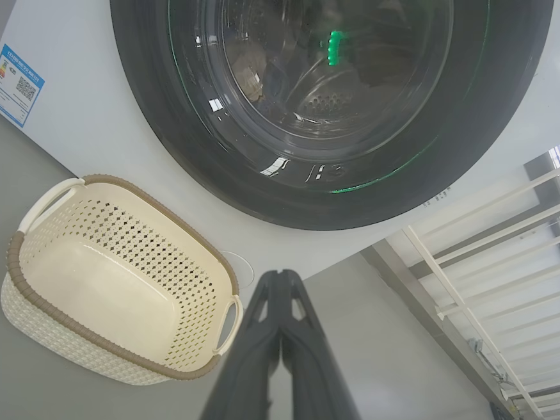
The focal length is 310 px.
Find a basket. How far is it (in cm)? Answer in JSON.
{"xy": [119, 289], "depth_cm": 50.8}
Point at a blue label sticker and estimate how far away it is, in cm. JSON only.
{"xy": [16, 84], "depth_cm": 43.6}
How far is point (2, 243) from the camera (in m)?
0.417
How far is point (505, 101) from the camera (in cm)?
33.0
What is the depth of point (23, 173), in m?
0.483
